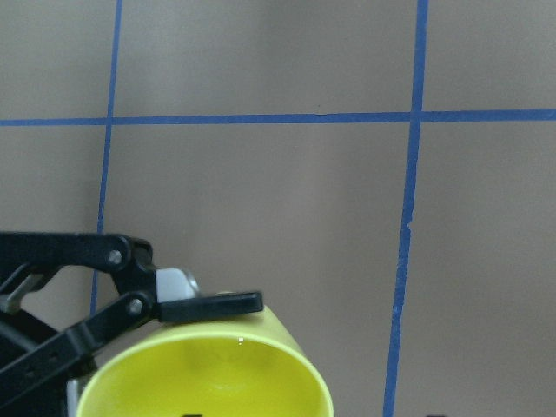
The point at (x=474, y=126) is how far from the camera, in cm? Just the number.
35.9

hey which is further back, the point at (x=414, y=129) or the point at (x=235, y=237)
point at (x=235, y=237)

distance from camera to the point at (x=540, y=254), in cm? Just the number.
33.5

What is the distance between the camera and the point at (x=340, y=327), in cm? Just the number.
40.3

